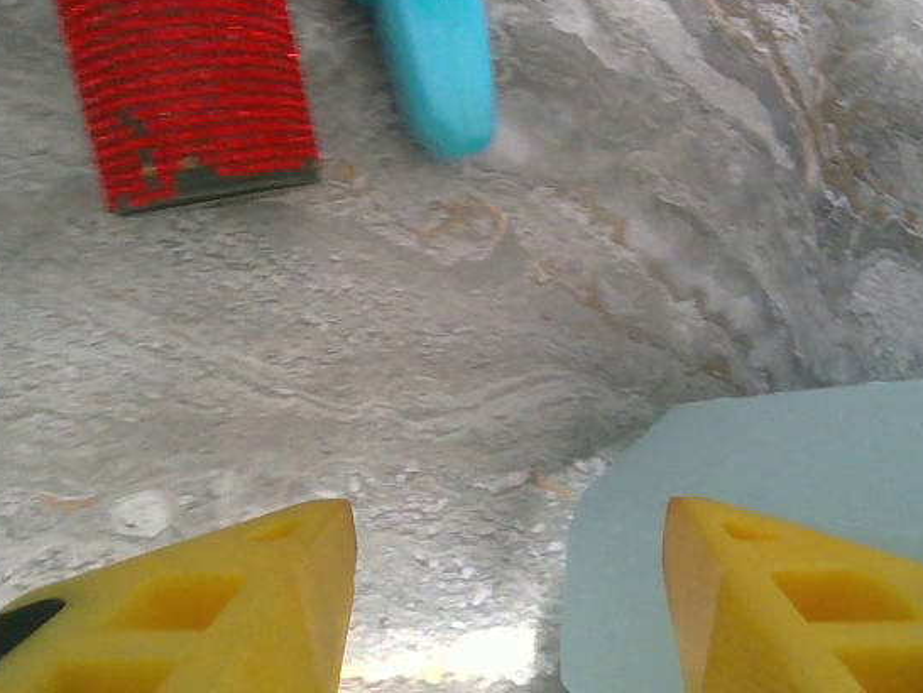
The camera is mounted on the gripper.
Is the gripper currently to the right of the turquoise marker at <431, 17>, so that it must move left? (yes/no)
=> yes
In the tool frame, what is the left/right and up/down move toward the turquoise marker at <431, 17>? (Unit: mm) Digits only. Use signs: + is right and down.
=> -15, -63
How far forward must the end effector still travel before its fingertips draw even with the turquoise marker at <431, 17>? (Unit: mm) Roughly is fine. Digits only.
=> 74
